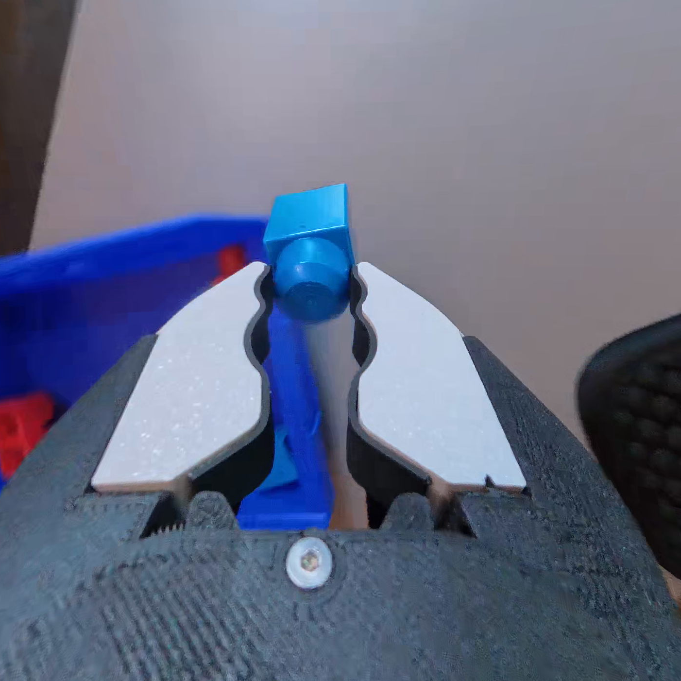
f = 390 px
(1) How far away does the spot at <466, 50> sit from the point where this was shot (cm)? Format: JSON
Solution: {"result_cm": 22.1}
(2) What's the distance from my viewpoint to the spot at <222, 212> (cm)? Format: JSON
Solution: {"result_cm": 27.3}
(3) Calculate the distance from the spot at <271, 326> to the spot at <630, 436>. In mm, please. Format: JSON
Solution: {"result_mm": 231}
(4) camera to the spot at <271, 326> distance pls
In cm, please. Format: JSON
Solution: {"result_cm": 23.9}
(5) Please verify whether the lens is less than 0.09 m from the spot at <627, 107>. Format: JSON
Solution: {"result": false}
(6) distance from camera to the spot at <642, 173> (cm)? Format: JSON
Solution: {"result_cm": 23.1}
